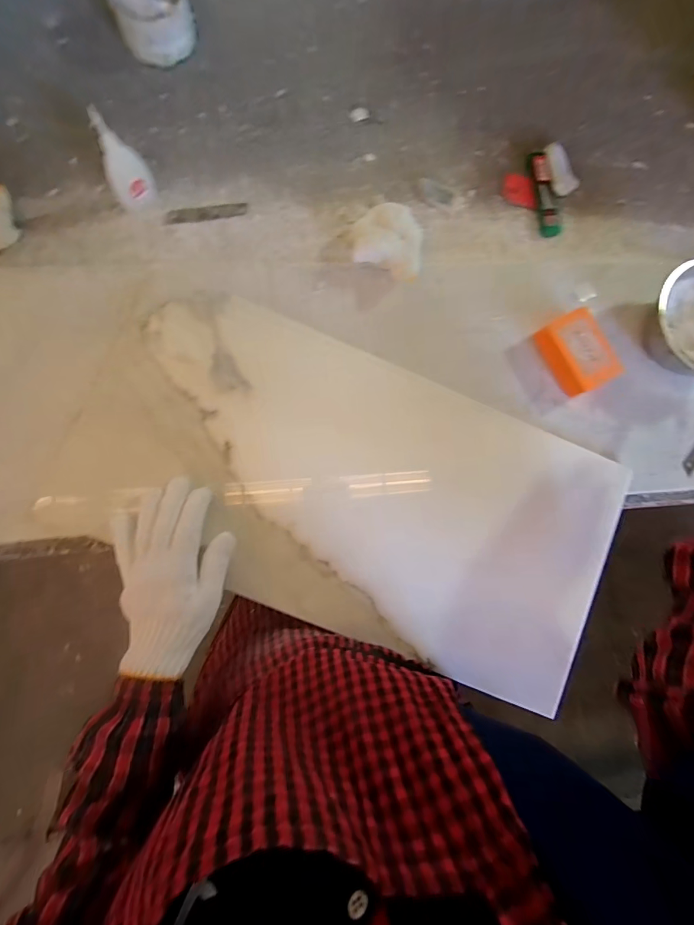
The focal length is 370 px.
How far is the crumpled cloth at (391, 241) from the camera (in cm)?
44.3
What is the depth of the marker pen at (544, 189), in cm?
48.1
